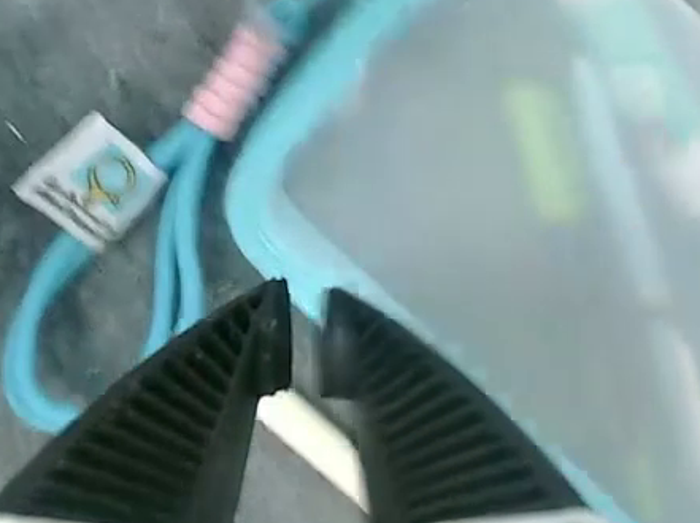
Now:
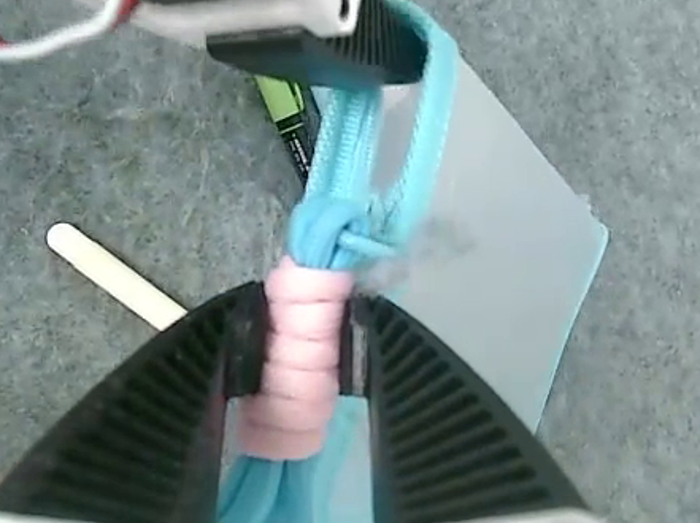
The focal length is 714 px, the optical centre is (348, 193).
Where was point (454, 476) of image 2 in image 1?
on the gripper
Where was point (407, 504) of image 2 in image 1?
on the gripper
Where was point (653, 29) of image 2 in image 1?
out of view
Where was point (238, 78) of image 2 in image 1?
hidden
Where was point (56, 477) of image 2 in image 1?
on the gripper
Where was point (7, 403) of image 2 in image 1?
out of view
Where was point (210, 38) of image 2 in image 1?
moved
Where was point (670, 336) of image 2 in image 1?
out of view
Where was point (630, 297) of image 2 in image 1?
out of view
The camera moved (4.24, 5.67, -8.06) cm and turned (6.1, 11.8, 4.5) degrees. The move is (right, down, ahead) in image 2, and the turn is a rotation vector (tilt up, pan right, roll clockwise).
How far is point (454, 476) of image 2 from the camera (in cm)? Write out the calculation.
Match in image 1: it moves with the camera, so can't triangulate
Estimated depth ≈ 8.9 cm
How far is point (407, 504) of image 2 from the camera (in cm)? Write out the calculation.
Match in image 1: it moves with the camera, so can't triangulate
Estimated depth ≈ 8.5 cm
